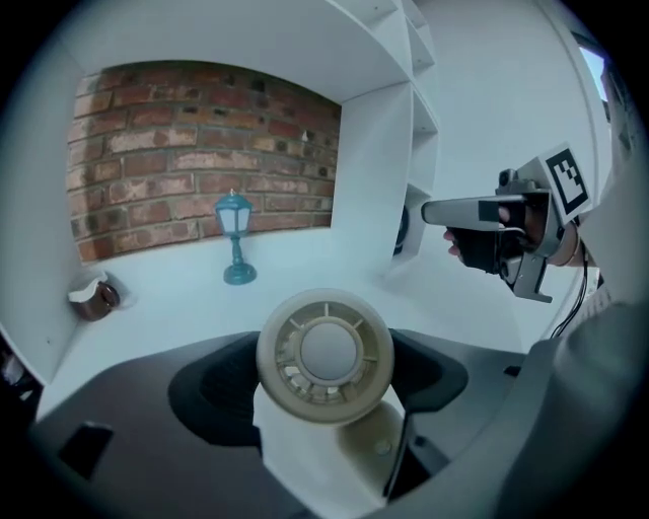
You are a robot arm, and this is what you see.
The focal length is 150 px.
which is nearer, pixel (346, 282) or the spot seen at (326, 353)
The spot seen at (326, 353)
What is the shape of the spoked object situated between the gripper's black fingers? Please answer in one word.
Round
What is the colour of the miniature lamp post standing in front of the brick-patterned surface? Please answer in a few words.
Blue
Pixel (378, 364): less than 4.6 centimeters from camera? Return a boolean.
False
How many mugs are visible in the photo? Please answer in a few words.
One mug
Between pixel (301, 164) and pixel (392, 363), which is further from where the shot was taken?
Pixel (301, 164)
